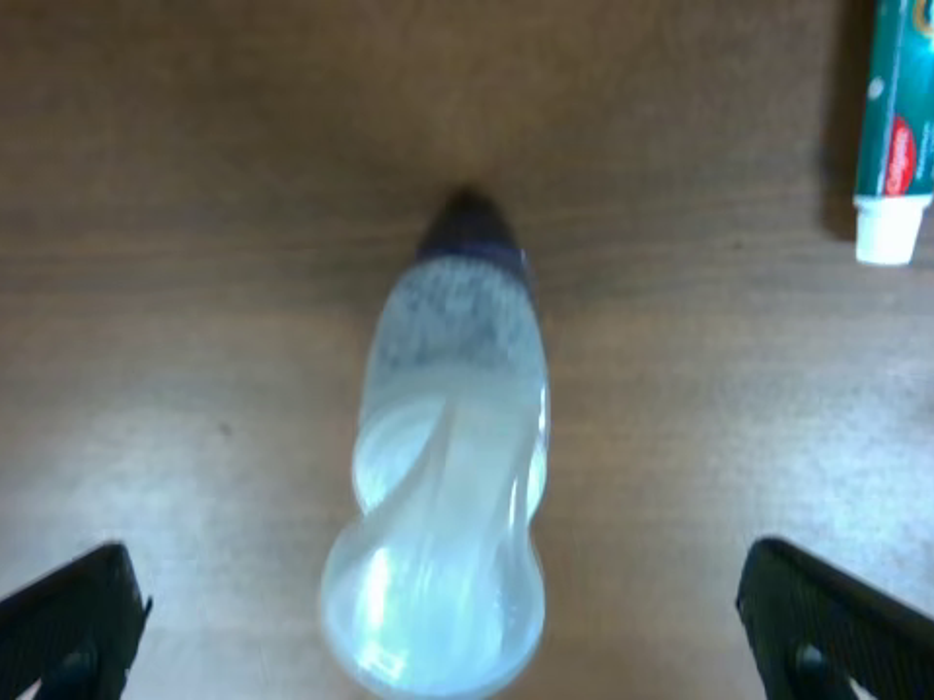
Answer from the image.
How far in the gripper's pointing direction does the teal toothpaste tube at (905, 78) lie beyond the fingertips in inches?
About 5.6 inches.

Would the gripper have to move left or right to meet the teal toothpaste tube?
Right.

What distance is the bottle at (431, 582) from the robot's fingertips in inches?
About 0.2 inches.

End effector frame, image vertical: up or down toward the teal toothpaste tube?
Up.

